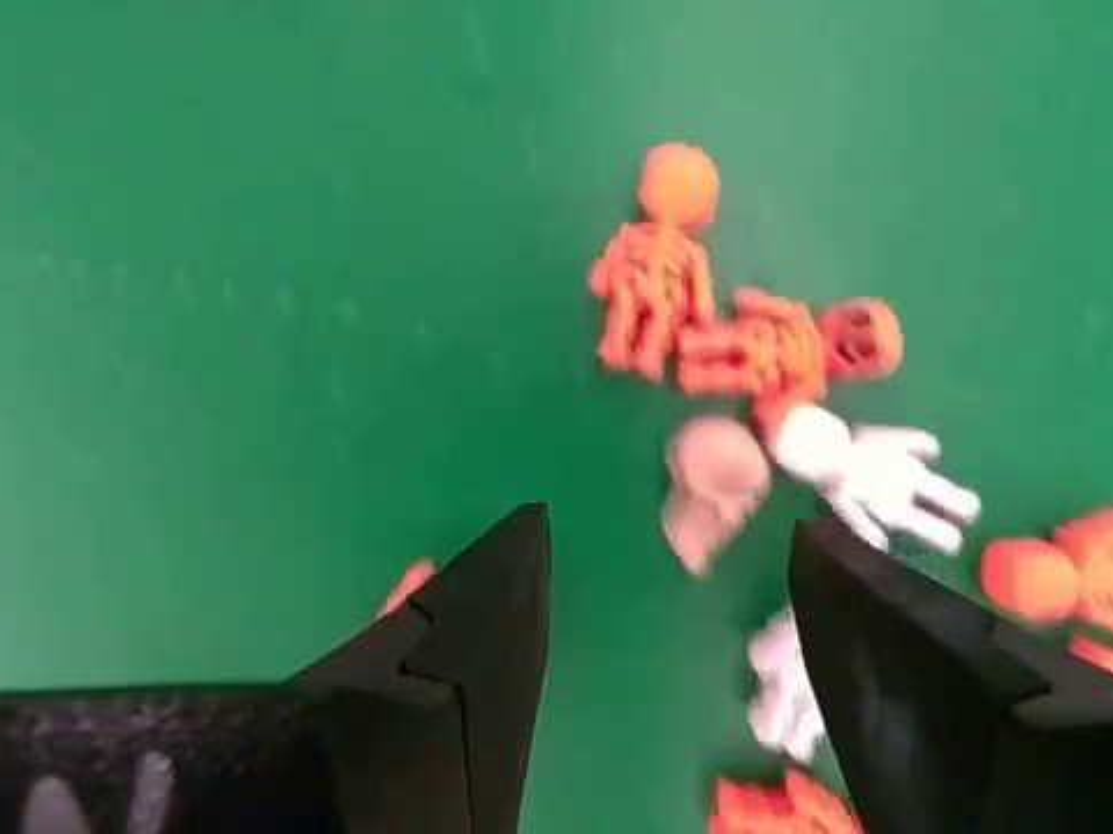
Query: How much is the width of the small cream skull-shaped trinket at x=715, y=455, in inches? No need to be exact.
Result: Somewhere near 1 in.
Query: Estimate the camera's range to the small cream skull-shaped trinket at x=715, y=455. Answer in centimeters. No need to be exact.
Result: 12 cm.
